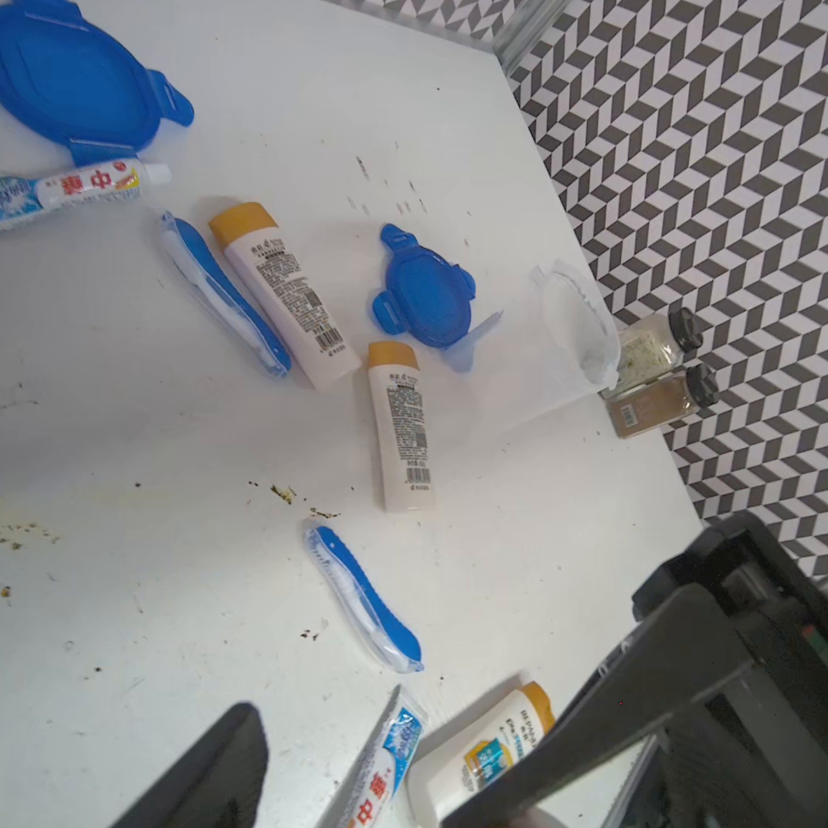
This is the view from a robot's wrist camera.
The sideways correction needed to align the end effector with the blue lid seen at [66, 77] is 21.6 cm to the left.
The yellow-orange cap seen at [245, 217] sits 32.3 cm from the gripper's fingertips.
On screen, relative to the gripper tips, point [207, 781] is lower.
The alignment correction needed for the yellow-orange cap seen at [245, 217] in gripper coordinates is 12.7 cm to the left and 5.0 cm up.
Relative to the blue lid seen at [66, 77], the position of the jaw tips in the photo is lower.
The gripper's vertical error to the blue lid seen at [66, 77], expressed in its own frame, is 12.2 cm up.
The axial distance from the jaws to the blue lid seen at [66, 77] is 28.6 cm.
